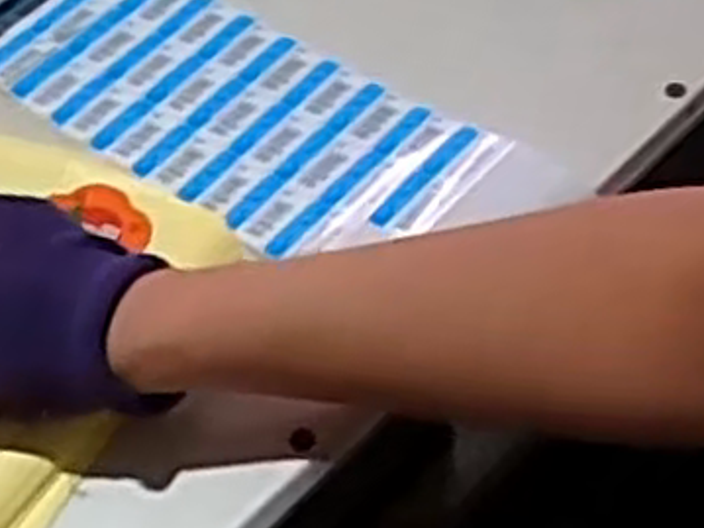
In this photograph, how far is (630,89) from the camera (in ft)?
2.15

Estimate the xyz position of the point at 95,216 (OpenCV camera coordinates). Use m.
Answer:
(-0.108, -0.020, 0.601)

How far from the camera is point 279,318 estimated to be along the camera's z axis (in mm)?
514

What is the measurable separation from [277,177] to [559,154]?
124 mm

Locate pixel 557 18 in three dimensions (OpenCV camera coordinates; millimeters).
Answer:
(99, -118, 687)

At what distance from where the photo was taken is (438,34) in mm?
677

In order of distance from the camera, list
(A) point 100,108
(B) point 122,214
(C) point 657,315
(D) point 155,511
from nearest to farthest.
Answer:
(C) point 657,315
(D) point 155,511
(B) point 122,214
(A) point 100,108

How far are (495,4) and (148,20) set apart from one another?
17.0 cm

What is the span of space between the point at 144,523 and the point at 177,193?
0.505 ft

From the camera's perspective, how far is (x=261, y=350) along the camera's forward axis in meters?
0.51

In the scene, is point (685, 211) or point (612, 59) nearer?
point (685, 211)

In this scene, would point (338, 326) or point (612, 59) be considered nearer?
point (338, 326)

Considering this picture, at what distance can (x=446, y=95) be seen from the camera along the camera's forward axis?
0.65 metres

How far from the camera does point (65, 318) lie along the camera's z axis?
504mm

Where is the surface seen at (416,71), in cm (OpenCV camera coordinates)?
(3.0, -8.8, 65.7)

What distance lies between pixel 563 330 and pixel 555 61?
0.672 ft

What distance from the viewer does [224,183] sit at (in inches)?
24.99

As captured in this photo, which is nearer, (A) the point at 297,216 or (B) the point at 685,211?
(B) the point at 685,211

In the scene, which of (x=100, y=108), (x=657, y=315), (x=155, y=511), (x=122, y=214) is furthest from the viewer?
(x=100, y=108)

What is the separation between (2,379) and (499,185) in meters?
0.23

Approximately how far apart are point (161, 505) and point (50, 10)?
27.9 cm

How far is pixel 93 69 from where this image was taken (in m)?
0.68

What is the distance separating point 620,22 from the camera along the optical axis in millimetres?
683
